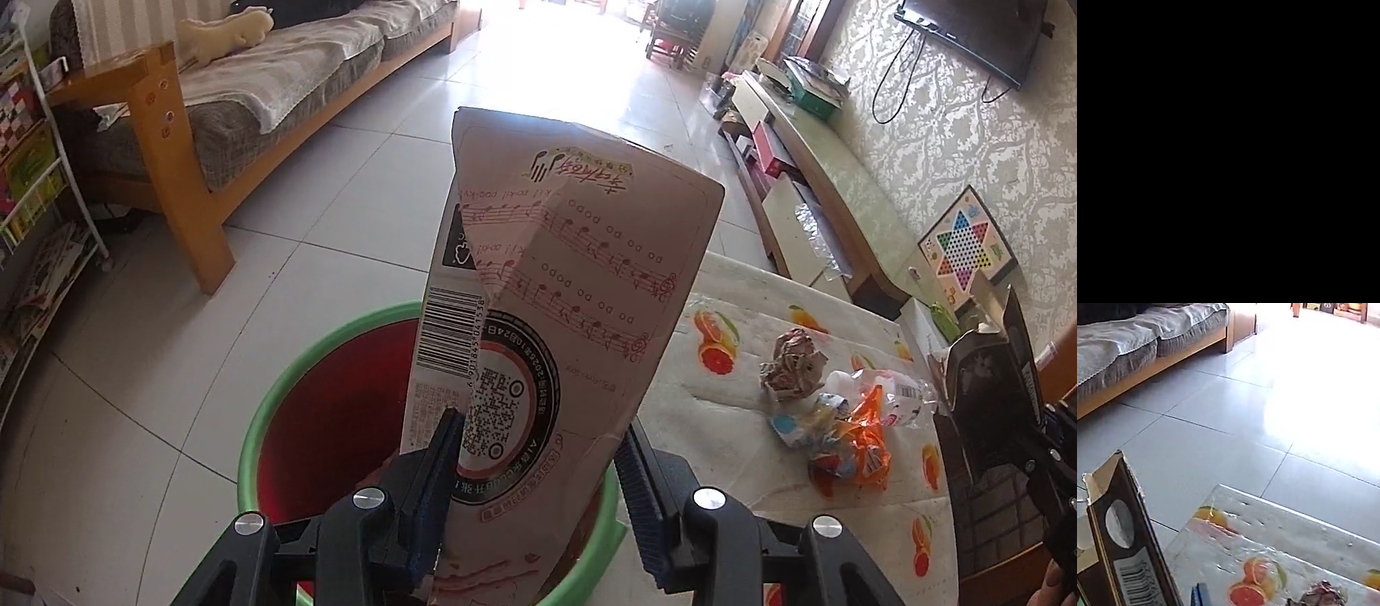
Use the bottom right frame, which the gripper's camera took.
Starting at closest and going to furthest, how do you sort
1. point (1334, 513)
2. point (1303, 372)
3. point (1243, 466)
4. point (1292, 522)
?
point (1292, 522)
point (1334, 513)
point (1243, 466)
point (1303, 372)

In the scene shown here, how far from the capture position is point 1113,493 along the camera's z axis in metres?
0.108

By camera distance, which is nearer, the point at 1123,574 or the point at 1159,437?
the point at 1123,574

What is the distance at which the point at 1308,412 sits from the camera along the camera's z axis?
1.786m

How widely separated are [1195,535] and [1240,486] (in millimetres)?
803

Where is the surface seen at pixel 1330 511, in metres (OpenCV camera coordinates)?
(0.355, 0.183, 1.169)

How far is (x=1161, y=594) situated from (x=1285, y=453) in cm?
137.3

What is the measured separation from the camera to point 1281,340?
2.896 meters

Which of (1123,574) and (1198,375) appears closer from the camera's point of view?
(1123,574)

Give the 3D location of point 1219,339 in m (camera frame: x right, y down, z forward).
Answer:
(-0.036, -0.765, 2.275)

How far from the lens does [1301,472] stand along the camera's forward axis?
1.341 meters

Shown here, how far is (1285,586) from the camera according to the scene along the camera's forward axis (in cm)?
37.9

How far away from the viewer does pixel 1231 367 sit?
222.7cm

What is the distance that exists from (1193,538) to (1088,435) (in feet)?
3.780

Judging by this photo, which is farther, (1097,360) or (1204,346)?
(1204,346)

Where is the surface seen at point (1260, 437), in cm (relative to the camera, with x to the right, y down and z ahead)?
(13.6, -7.3, 151.7)

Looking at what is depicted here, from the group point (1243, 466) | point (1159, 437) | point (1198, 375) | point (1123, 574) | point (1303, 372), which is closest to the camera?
point (1123, 574)

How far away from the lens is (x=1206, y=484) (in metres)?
1.222

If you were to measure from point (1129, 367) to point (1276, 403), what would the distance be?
2.538 feet

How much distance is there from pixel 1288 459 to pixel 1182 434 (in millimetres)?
447

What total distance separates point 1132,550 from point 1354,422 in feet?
5.934

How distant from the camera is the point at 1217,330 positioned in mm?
2171

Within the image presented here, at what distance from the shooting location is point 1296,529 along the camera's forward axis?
0.456 meters
